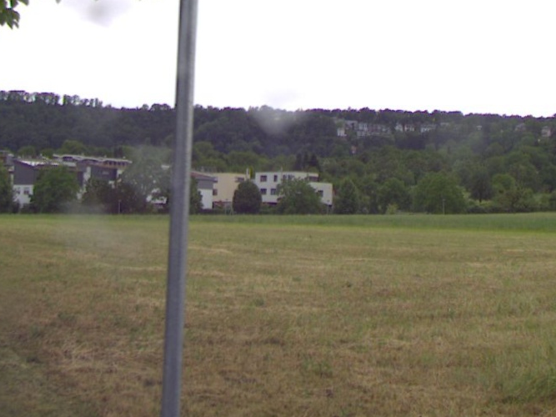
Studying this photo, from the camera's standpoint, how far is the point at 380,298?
1021cm

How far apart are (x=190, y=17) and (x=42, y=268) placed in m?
11.3

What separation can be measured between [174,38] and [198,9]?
13 centimetres

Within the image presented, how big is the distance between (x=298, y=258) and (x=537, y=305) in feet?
27.4

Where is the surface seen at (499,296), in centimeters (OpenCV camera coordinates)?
(279, 106, 1104)

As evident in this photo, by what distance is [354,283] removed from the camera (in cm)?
1235

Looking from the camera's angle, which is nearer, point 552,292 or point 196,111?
point 196,111

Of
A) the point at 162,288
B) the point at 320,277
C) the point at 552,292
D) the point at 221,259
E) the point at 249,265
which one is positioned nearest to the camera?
the point at 162,288

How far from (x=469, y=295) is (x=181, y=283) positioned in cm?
379

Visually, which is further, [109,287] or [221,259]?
[221,259]

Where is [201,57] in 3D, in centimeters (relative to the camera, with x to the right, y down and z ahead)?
(-25, -47, 261)

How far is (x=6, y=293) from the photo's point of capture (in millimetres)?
9519

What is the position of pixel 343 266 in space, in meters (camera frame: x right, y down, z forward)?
(1.19, 1.05, 16.14)

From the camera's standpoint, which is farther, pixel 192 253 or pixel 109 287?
pixel 192 253

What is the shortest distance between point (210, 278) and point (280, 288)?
1606 mm

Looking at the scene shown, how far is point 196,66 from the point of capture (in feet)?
8.34

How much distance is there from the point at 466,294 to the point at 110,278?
16.0ft

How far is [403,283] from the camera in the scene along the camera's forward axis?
12.6m

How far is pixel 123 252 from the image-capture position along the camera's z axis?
18.2 metres

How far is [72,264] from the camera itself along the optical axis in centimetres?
1450

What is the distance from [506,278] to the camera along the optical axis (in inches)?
534

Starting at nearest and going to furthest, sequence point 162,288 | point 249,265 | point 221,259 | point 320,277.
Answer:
point 162,288 → point 320,277 → point 249,265 → point 221,259

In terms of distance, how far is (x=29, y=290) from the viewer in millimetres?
9821
